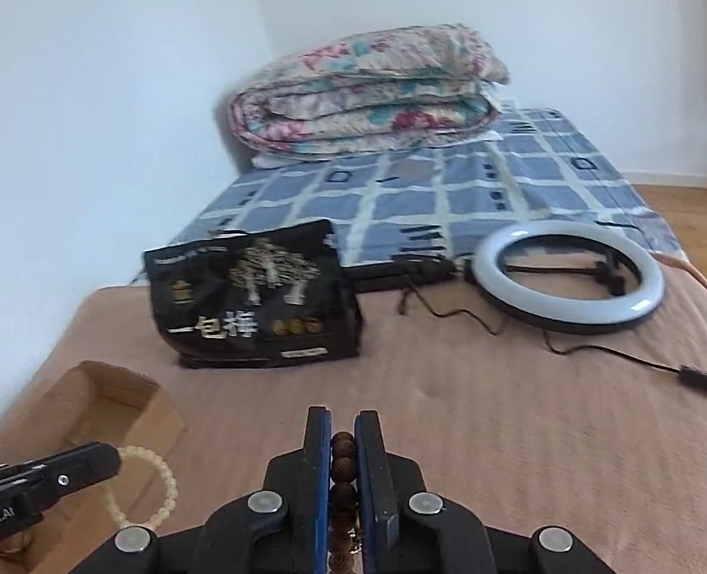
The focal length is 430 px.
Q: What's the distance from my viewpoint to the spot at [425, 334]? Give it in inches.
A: about 18.4 inches
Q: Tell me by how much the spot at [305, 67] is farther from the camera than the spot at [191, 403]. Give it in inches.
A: about 21.7 inches
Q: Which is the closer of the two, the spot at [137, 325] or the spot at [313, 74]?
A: the spot at [137, 325]
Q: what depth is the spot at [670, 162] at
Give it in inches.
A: about 51.5 inches
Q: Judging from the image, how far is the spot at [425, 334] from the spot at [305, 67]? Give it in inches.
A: about 33.0 inches
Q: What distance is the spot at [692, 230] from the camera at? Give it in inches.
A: about 42.9 inches
